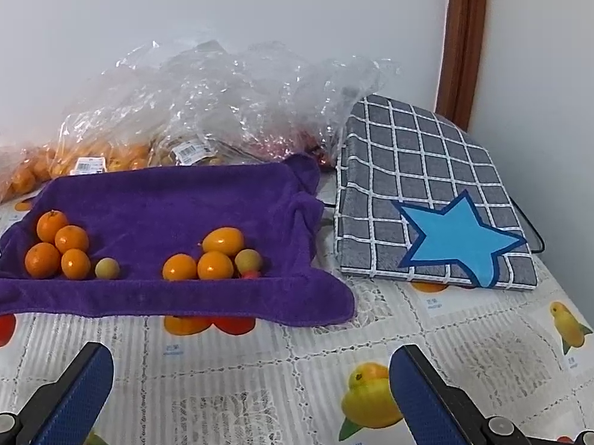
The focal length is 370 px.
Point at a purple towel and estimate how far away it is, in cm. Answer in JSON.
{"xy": [139, 217], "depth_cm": 44.3}
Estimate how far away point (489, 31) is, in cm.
47.0
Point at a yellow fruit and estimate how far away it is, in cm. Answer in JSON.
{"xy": [225, 239], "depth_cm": 36.9}
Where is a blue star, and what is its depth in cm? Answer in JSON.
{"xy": [453, 234], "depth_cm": 37.4}
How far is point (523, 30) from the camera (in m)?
0.39
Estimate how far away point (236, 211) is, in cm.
44.7
